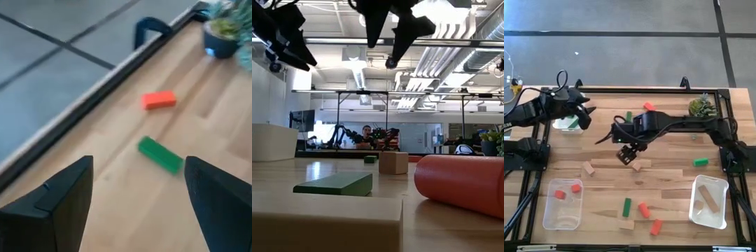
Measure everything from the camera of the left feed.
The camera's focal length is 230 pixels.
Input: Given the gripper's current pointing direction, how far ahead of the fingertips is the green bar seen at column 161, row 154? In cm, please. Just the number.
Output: 22.8
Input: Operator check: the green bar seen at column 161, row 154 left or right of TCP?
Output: right
